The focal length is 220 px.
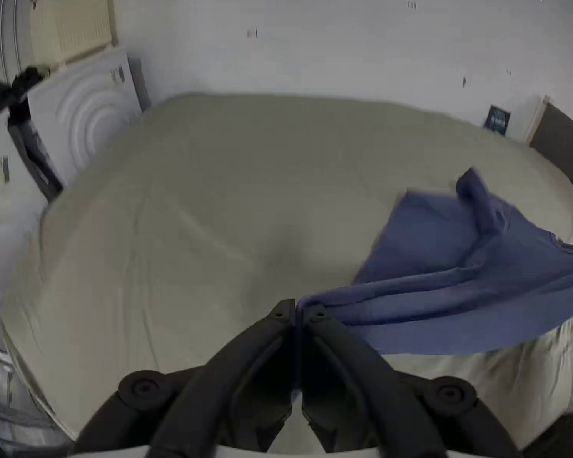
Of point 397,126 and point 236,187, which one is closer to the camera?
point 236,187

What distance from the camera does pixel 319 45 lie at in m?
0.655

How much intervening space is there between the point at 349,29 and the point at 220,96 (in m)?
0.596

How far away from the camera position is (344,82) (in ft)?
2.497

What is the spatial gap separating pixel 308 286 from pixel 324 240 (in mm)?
73

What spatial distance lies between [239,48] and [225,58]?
7.9 cm

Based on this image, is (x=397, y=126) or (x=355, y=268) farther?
(x=397, y=126)

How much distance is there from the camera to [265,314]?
243 millimetres

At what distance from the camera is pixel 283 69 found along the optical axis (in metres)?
0.755

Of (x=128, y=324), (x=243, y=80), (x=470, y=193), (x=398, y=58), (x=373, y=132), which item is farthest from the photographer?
(x=243, y=80)

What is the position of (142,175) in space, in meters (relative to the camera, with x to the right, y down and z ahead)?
(-0.331, -0.114, 0.422)

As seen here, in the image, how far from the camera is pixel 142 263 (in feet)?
0.936

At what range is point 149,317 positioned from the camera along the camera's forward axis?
0.237 m

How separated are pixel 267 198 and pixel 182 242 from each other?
154 millimetres

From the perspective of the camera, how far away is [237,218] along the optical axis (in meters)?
0.334

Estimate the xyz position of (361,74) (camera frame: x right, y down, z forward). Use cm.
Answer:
(30.7, -64.0, 71.9)

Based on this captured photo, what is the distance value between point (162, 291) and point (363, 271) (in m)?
0.268

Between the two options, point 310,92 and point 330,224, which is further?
point 310,92

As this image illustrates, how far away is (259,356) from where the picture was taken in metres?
0.070

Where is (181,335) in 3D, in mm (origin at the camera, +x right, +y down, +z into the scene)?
(-126, 128, 225)

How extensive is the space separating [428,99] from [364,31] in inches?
16.59

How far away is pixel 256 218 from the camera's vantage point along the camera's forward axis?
1.093ft

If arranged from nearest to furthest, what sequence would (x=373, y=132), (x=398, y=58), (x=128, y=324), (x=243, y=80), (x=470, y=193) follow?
(x=128, y=324)
(x=470, y=193)
(x=373, y=132)
(x=398, y=58)
(x=243, y=80)
